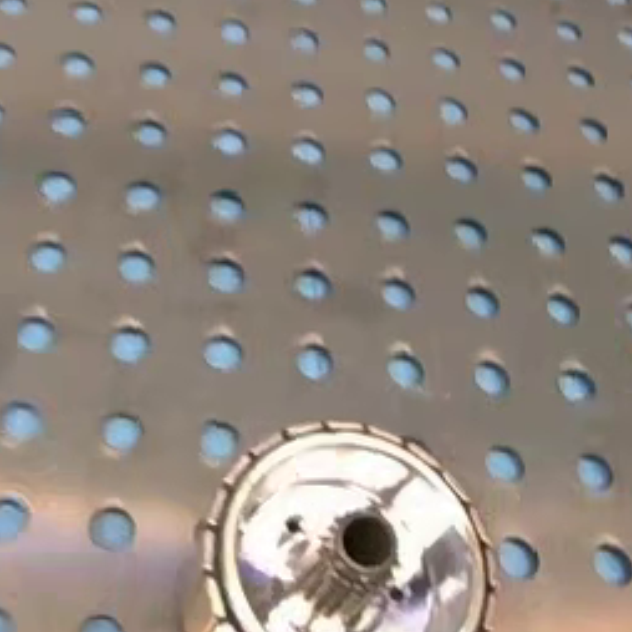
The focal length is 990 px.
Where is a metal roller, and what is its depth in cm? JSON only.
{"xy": [344, 576], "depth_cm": 14.4}
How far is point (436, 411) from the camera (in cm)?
20.8
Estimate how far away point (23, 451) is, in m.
0.191
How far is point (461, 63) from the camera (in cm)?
27.0
